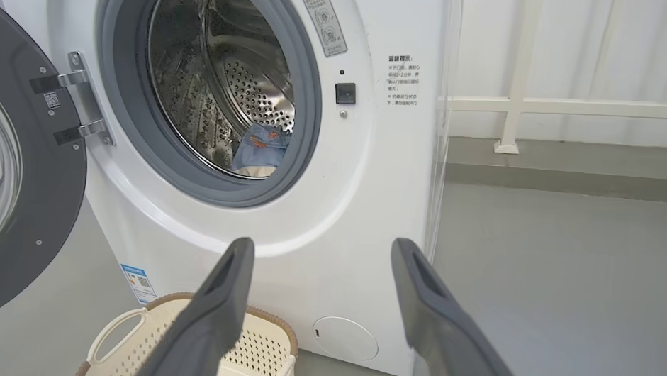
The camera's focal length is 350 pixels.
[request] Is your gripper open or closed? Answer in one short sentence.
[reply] My gripper is open.
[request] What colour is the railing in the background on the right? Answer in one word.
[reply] White
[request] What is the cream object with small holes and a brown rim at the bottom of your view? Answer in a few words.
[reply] A plastic laundry basket
[request] The washing machine at (383, 220) is it farther from camera than the white railing at (603, 109)?
[reply] no
